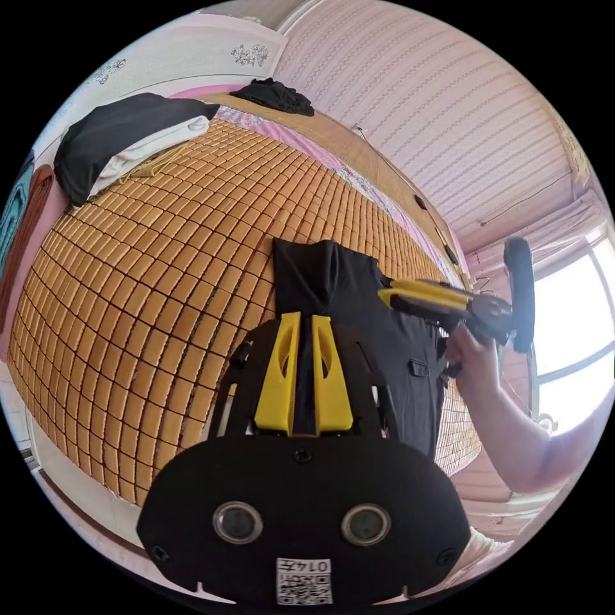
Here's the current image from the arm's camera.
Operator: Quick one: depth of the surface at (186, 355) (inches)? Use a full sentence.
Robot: Looking through the camera, the surface at (186, 355) is about 7.0in away.
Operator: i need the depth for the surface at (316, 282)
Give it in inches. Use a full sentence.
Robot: Seen from the camera, the surface at (316, 282) lies at a depth of 11.6in.
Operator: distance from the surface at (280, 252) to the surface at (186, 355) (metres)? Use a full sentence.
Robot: As the crow flies, the surface at (280, 252) to the surface at (186, 355) is 0.203m.
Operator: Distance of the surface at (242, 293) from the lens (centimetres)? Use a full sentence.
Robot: Relative to the camera, the surface at (242, 293) sits at a depth of 23.8cm.
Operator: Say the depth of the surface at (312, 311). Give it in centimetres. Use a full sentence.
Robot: The surface at (312, 311) appears at a camera distance of 28.1cm.
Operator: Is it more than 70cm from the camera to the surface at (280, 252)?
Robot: no
